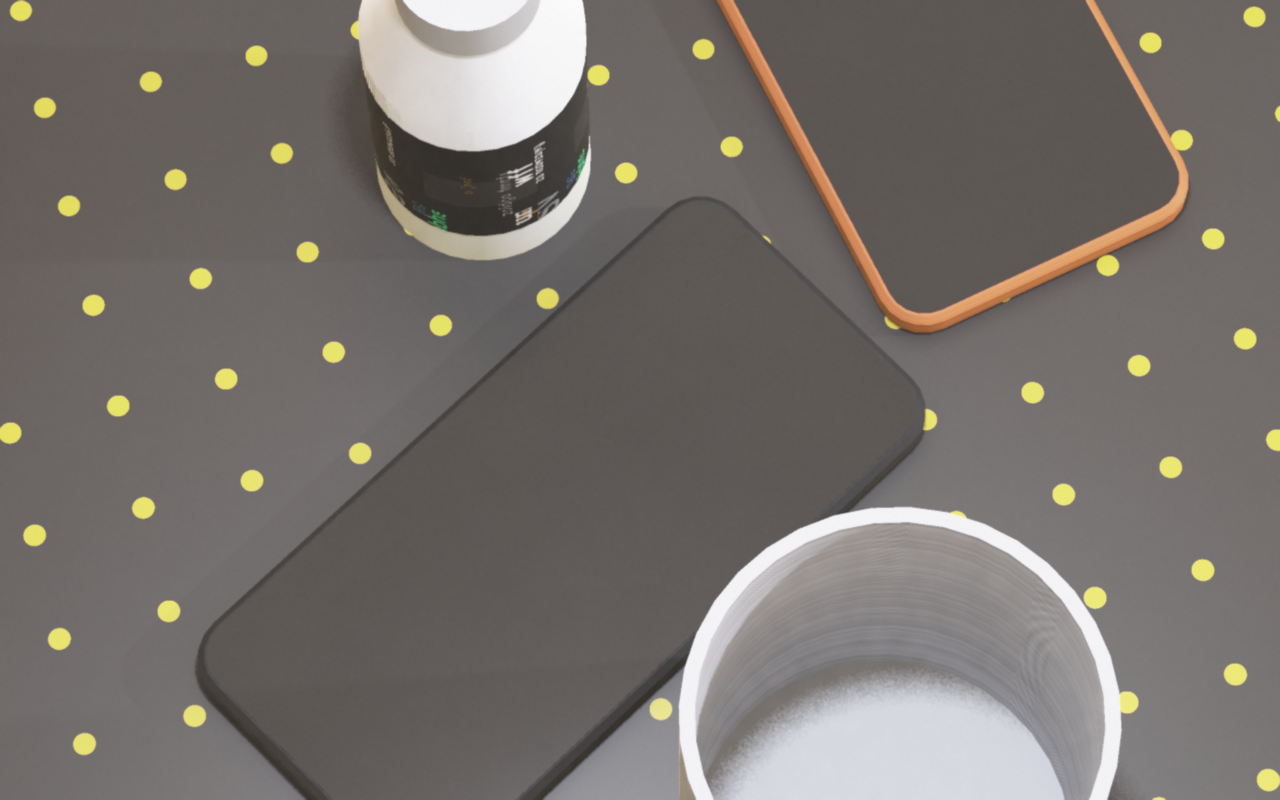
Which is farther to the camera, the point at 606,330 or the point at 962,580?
the point at 606,330

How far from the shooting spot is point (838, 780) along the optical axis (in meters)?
1.140

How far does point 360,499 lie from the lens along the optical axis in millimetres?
1156

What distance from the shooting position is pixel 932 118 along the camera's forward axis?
3.883 feet

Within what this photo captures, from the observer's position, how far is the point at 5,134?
119.2cm

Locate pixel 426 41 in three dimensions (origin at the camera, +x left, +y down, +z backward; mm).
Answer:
(43, -72, -1094)

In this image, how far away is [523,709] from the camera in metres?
1.141

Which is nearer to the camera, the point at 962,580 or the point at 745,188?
the point at 962,580

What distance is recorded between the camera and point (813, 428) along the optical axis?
3.807ft

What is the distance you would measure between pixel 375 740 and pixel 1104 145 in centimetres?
20.5

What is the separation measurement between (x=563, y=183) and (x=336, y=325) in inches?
2.35

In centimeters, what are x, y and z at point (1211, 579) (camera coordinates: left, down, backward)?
(-12.1, 3.8, -115.8)

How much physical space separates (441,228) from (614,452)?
0.061m

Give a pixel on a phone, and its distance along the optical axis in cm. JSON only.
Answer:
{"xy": [564, 525], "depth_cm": 115.4}

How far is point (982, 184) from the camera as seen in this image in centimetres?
117.8

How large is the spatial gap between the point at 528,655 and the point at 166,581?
80 mm

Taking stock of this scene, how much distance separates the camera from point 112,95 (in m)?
1.195
